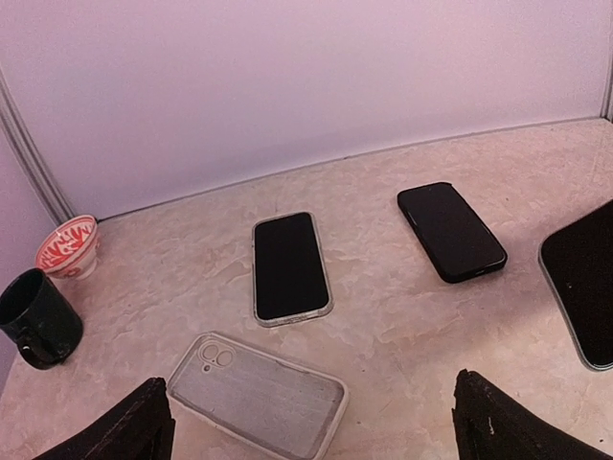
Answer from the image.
[INFO] pixel column 482, row 427 observed depth: 0.076 metres.
[INFO] lens-to-pixel column 42, row 395 distance: 0.268 metres.
[INFO] pixel column 504, row 267 behind pixel column 542, row 395 (depth): 0.104 metres.
[INFO] farther from camera (pixel column 410, row 223 vs pixel column 263, row 149): Pixel column 263, row 149.
[INFO] pixel column 453, row 221 depth value: 0.348 metres.
[INFO] line length pixel column 42, row 395 to pixel column 504, row 267: 0.520 metres.
